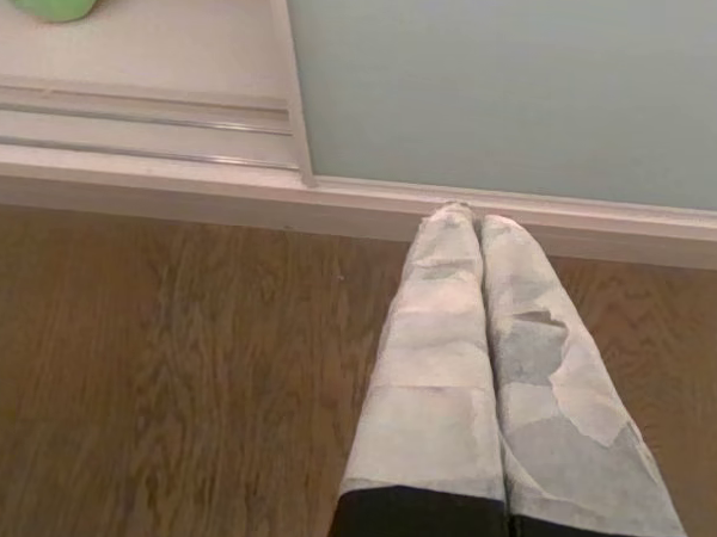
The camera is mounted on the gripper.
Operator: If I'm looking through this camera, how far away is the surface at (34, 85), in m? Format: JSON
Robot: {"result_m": 0.783}
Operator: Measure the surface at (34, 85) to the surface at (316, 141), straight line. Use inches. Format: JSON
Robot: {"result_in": 12.2}
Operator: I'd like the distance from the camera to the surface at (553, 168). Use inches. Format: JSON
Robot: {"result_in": 26.6}
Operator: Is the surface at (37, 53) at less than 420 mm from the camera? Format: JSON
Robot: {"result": false}
